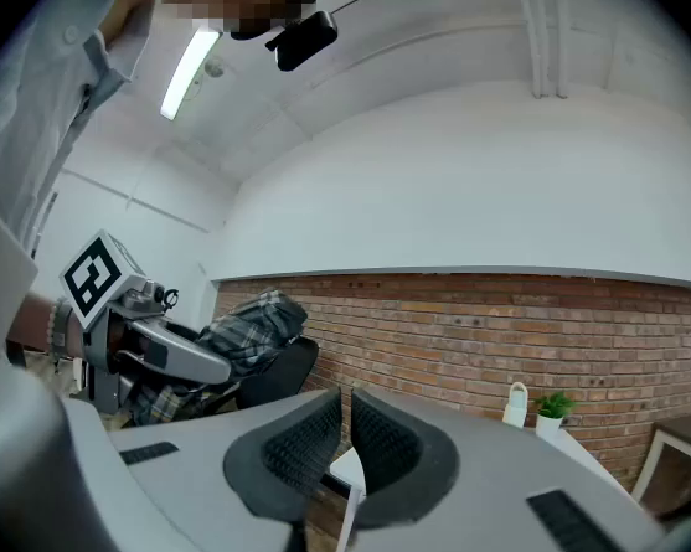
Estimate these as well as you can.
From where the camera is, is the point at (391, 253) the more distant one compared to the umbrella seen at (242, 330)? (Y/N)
Y.
